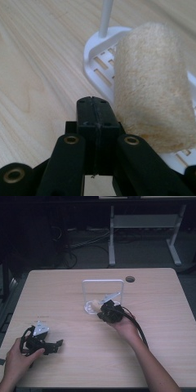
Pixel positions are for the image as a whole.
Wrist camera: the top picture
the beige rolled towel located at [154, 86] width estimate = 1.8 inches
